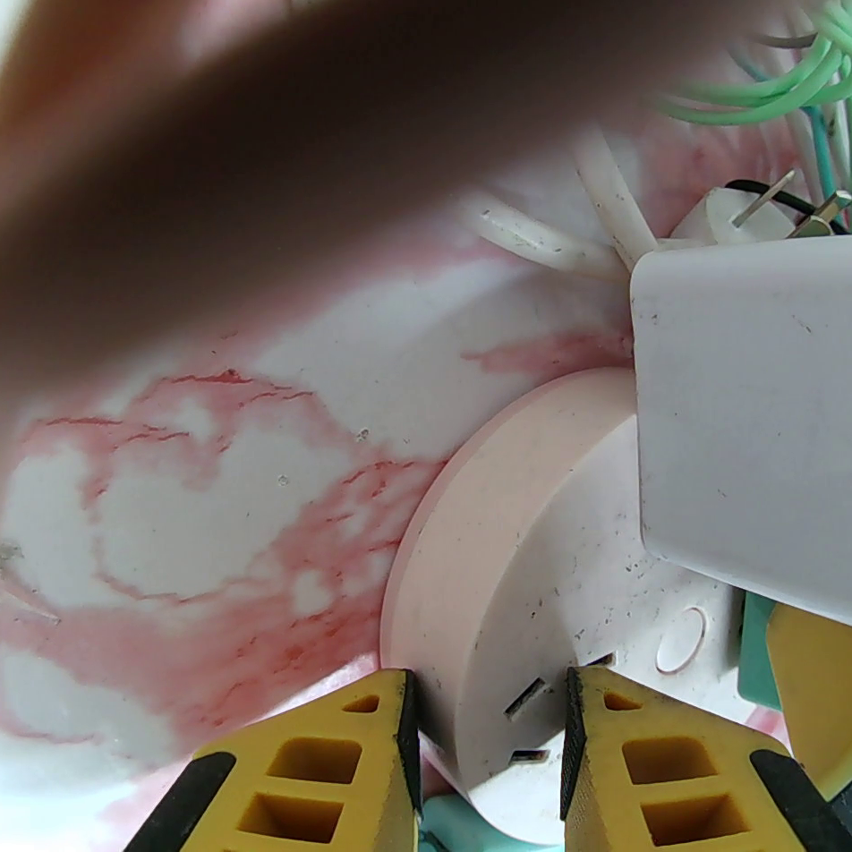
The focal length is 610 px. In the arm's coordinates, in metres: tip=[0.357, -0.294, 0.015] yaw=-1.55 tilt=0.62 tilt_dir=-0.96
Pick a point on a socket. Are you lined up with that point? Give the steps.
Socket: at (503, 527)
Going straight down, the gripper lands at: (452, 675)
Gap right in the picture ≈ 0.007 m
Gap up in the picture ≈ 0.027 m
Picture right, in the arm's axes = (cos(yaw), sin(yaw)) = (cos(-1.55), sin(-1.55)) = (0.021, -1.000)
Picture up, in the arm's axes = (-sin(yaw), cos(yaw)) = (1.000, 0.021)
Move = gap right · picture right + gap up · picture up = 0.007 · (0.021, -1.000) + 0.027 · (1.000, 0.021) = (0.027, -0.006) m
Target = tip + move = (0.357, -0.294) + (0.027, -0.006) = (0.384, -0.300) m
Length of the move = √(0.027² + (-0.006)²) = 0.028 m
Lined up (within 0.02 m)? 0.028 ≥ 0.02, so no
